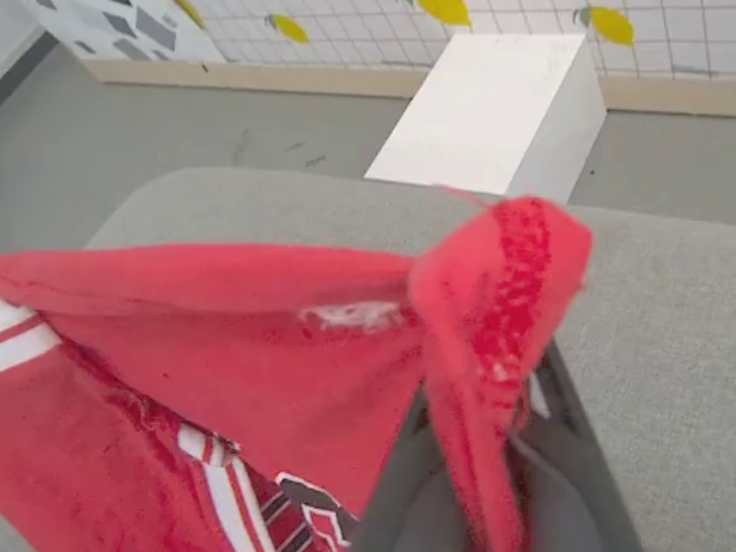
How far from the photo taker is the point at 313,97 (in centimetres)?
140.2

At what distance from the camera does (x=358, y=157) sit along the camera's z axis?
1233 mm

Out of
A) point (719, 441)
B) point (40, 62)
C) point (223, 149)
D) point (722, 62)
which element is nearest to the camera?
point (719, 441)

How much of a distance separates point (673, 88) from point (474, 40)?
0.301 m

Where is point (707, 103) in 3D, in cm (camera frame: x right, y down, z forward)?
(46.5, -23.8, 89.4)

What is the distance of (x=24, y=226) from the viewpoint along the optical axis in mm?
1632

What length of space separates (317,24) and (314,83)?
6.73 inches

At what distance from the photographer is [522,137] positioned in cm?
85.5

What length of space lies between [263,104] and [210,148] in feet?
0.460

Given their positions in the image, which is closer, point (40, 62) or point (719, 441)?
point (719, 441)

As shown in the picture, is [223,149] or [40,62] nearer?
[223,149]

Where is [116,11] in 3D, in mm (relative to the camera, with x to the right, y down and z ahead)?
(-514, -548, 1513)

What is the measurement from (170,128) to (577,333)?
134.8 centimetres

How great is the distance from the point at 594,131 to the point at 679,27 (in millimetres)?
200

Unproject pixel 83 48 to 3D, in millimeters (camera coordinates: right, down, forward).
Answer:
(-661, -538, 1735)

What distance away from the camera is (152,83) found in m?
1.742

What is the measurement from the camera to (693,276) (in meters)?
0.400

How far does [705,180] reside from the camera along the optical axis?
858mm

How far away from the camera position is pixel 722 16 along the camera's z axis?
775 mm

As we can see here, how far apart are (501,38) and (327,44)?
36.4 cm

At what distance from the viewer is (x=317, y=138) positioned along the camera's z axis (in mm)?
1327

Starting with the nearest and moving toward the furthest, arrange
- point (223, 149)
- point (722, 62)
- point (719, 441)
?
1. point (719, 441)
2. point (722, 62)
3. point (223, 149)

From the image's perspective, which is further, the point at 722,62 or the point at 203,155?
the point at 203,155
